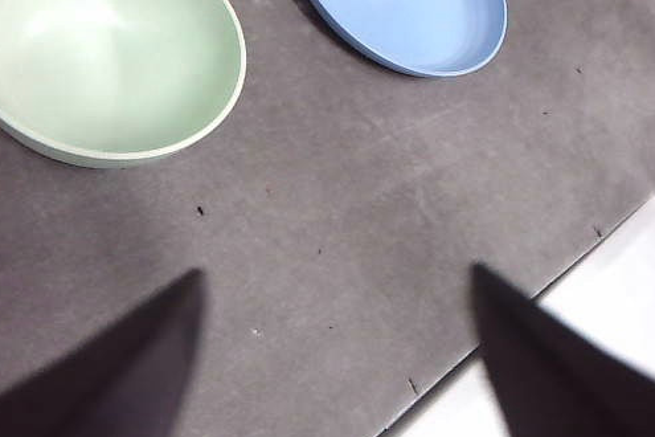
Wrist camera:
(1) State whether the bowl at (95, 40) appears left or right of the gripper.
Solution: left
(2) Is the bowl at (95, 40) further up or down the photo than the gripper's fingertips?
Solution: up
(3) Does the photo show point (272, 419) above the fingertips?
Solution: no
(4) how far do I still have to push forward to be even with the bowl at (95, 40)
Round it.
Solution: 23 cm
